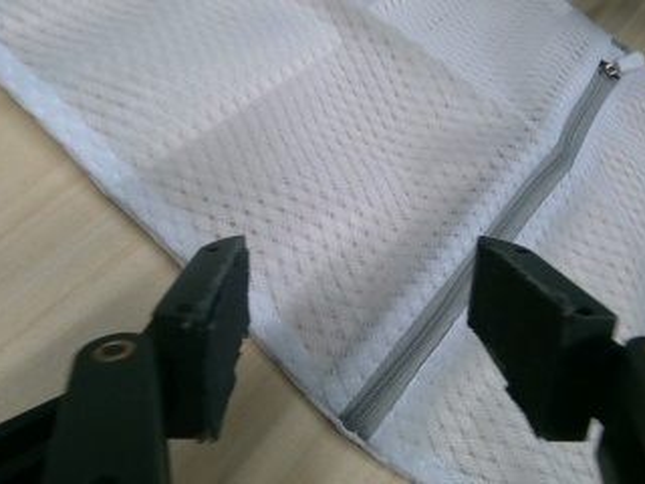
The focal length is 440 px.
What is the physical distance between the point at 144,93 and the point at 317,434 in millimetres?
141

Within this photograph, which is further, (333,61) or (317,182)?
(333,61)

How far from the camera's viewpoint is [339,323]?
156 millimetres

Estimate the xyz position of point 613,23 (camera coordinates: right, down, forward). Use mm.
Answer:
(190, -142, 282)

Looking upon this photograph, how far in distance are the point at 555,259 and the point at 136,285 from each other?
0.173 metres

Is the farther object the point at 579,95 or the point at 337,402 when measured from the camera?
the point at 579,95

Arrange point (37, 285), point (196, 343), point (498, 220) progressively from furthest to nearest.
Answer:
point (498, 220) > point (37, 285) > point (196, 343)

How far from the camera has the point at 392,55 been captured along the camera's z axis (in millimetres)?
213

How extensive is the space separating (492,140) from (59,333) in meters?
0.195

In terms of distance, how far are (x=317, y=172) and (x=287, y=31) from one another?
7.5 centimetres

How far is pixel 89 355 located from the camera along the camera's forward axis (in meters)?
0.065

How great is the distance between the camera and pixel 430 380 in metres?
0.159

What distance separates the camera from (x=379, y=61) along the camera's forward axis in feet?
0.687

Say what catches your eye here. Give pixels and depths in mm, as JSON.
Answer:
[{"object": "bag", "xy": [349, 152], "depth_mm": 185}]

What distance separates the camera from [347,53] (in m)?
0.206

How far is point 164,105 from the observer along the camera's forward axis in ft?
0.558

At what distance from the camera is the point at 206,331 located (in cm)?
6.9

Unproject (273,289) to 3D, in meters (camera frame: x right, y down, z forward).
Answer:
(-0.017, 0.017, 0.155)
